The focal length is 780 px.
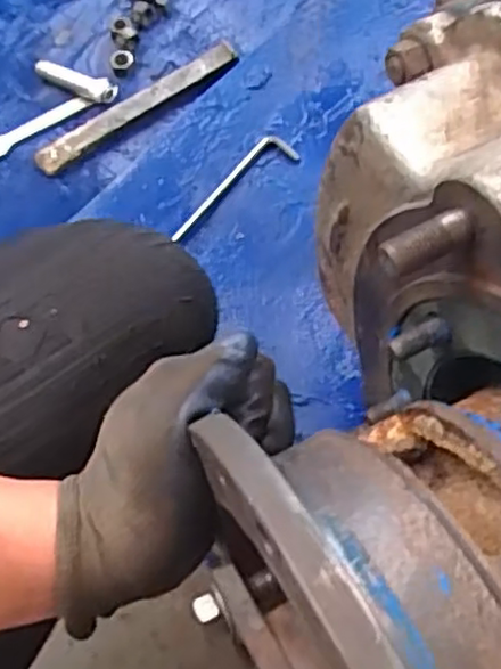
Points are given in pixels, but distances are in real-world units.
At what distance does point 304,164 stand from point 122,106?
184 millimetres

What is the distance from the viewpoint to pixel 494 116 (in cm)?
35.2

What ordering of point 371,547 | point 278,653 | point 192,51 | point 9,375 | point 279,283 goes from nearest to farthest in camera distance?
point 371,547 → point 278,653 → point 9,375 → point 279,283 → point 192,51

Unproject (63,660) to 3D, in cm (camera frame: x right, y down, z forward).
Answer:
(-17.8, 30.3, 78.3)

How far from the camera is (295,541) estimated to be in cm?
25.6

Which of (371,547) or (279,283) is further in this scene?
(279,283)

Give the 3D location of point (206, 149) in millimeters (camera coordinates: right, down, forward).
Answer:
(-41, -171, 706)

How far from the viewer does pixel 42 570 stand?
35.8cm

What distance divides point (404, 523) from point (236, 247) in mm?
433

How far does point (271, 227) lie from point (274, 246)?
0.019 metres

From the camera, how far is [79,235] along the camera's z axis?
48.5cm

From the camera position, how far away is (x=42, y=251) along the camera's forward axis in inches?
18.84

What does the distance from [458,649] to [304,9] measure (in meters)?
0.662

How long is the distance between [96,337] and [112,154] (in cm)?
33.6

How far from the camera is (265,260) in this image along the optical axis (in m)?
0.689

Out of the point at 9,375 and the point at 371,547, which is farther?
the point at 9,375

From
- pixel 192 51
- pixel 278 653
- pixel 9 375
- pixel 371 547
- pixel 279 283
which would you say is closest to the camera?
pixel 371 547

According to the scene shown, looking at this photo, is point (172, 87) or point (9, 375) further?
point (172, 87)

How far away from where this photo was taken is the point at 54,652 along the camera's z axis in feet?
2.581

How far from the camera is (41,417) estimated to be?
44.5 centimetres

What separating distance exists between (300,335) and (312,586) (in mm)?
427

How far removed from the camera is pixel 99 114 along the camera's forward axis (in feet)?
2.395

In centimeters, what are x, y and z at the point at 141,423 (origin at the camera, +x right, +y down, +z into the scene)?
(-4.8, 3.8, 35.1)
